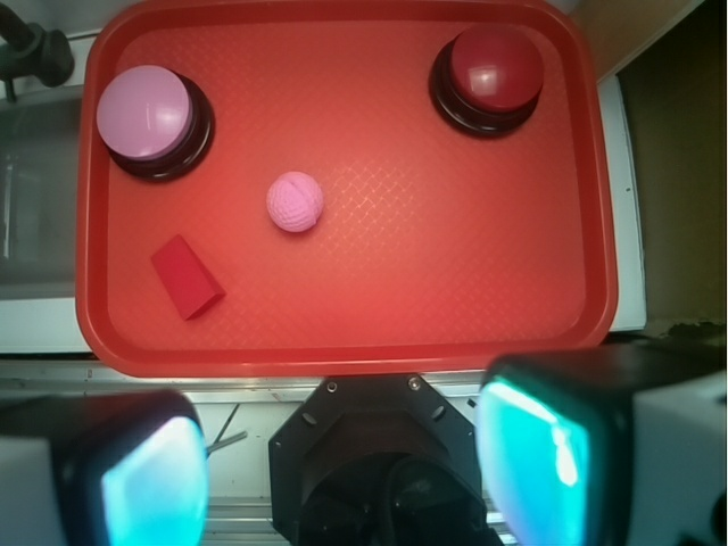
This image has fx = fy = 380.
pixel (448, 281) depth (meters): 0.298
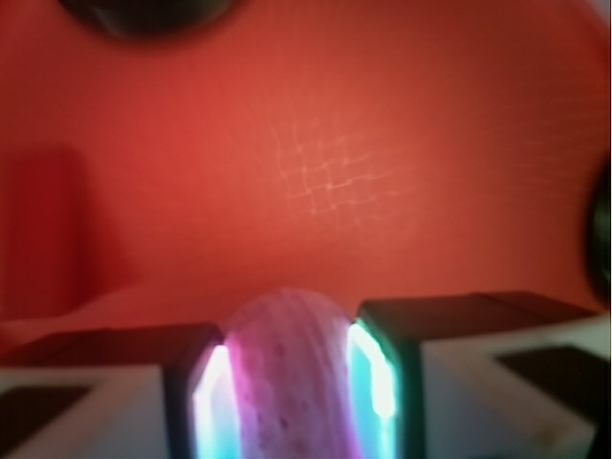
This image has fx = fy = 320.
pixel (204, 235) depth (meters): 0.126
